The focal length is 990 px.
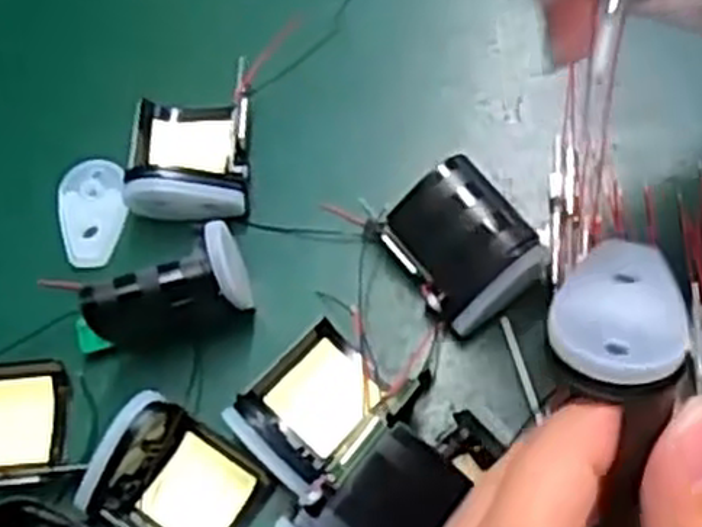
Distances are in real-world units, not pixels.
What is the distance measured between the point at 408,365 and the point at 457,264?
0.03 meters

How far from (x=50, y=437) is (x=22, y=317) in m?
0.04

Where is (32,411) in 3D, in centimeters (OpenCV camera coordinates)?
(-9.1, 4.3, 30.0)

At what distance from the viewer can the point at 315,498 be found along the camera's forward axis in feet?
0.83

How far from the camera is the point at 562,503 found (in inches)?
5.69

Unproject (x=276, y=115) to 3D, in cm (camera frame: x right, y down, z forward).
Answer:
(-2.3, -4.8, 32.3)

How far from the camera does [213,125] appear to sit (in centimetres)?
33.1

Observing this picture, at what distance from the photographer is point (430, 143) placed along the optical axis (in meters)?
0.32

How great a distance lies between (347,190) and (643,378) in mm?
182

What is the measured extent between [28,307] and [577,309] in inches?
8.14

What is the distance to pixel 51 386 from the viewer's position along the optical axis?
0.30m

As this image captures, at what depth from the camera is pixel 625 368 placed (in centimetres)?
14.8

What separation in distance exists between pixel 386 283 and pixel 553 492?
16.3 centimetres

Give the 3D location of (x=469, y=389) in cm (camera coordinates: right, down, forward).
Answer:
(3.5, 3.7, 28.9)

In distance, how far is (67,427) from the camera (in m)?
0.30

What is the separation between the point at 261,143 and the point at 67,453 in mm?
110

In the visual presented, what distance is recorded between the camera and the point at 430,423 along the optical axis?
0.947 ft

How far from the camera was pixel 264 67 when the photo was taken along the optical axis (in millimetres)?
326
